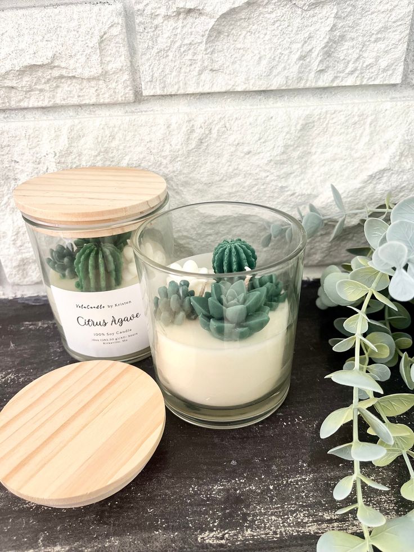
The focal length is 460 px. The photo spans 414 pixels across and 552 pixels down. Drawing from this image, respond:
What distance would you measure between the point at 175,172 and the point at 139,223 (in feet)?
0.40

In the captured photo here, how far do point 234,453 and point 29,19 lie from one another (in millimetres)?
422

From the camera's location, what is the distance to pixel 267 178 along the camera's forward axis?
1.64 feet

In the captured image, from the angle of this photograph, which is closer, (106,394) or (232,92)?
(106,394)

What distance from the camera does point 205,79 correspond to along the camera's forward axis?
0.45 m

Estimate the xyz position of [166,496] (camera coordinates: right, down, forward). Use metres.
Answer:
(-0.03, 0.15, 0.32)

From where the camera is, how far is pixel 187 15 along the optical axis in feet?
1.38

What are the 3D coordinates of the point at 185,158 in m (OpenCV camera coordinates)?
(-0.02, -0.13, 0.49)

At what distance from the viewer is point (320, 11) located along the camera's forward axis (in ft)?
1.38

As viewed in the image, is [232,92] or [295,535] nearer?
[295,535]

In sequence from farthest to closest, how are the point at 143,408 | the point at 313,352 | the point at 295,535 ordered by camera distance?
1. the point at 313,352
2. the point at 143,408
3. the point at 295,535

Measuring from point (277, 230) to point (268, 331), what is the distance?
98mm

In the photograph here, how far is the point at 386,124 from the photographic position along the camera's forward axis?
1.56 feet

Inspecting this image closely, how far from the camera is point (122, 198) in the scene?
0.39 meters

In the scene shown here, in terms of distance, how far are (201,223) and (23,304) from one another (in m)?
0.26

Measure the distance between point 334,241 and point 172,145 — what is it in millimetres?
221

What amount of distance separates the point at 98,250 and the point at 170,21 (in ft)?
0.74

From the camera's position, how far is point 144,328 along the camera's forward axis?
44cm

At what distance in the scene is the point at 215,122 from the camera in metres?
0.47

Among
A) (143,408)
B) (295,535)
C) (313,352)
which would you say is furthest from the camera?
(313,352)

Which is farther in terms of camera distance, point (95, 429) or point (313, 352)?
point (313, 352)

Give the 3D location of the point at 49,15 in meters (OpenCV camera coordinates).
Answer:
(-0.14, -0.24, 0.42)

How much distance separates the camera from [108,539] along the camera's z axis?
0.29 m
